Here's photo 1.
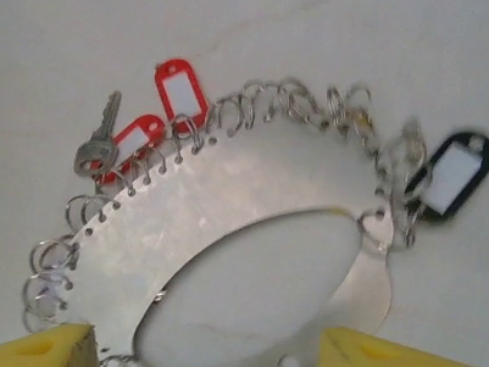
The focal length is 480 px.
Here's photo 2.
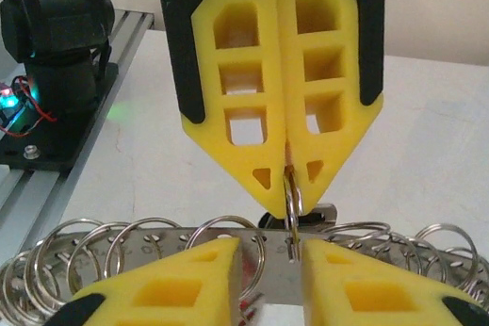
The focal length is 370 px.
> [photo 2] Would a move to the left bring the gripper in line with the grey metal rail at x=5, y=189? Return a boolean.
true
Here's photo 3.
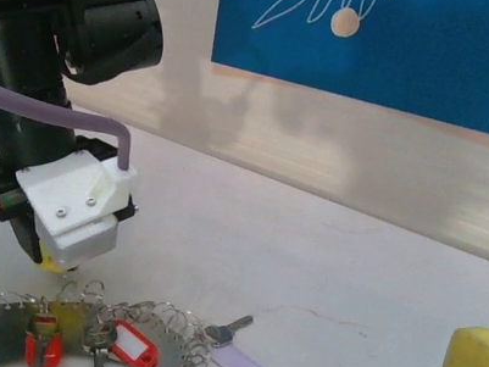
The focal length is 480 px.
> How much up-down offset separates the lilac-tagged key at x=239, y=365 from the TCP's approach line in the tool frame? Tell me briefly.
Move 201 millimetres down.
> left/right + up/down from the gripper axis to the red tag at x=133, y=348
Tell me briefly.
Approximately 50 millimetres to the left and 186 millimetres down.
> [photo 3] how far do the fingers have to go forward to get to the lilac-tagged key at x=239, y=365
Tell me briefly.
176 millimetres ahead.
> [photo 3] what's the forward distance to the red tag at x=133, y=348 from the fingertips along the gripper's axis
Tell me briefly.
It's 177 millimetres.
